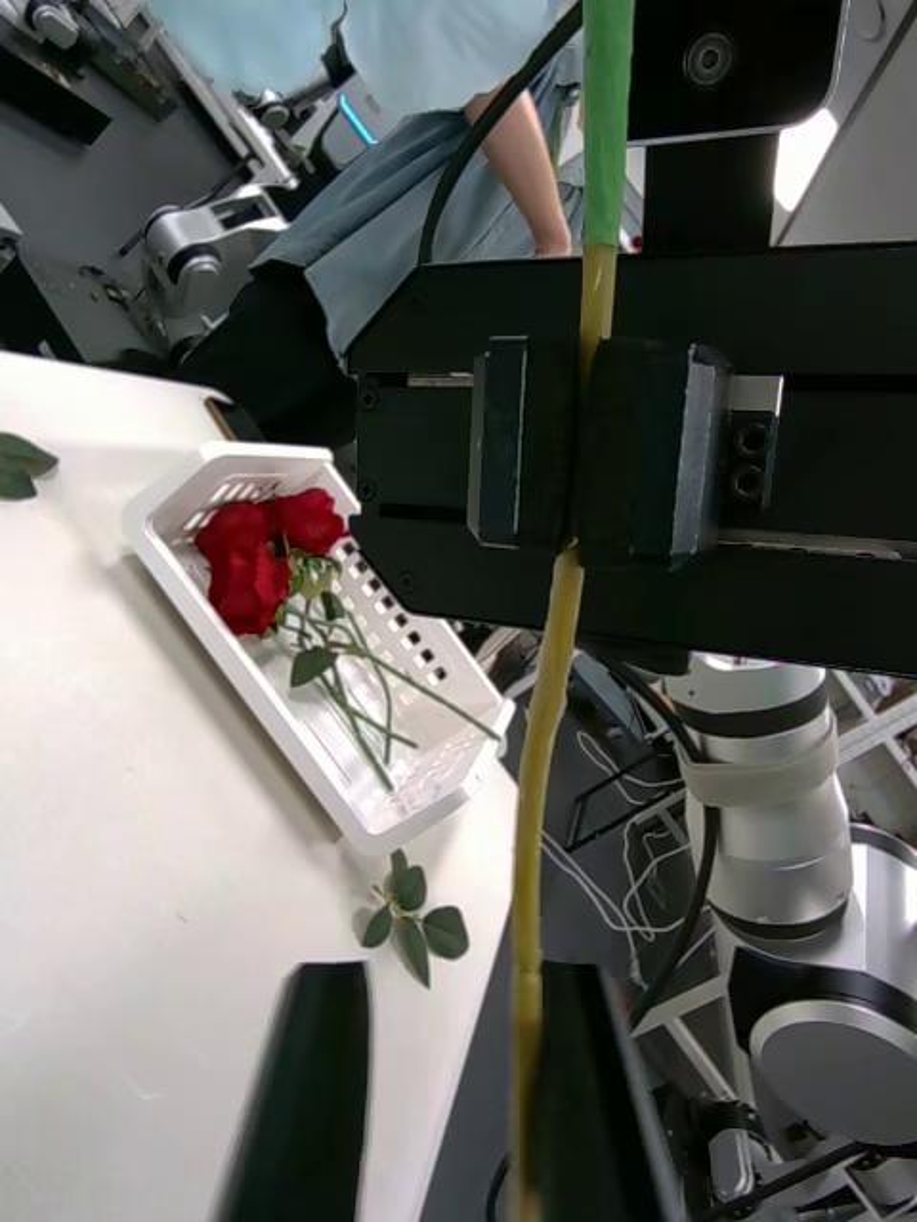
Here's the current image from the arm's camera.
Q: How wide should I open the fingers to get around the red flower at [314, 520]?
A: about 5.2 cm
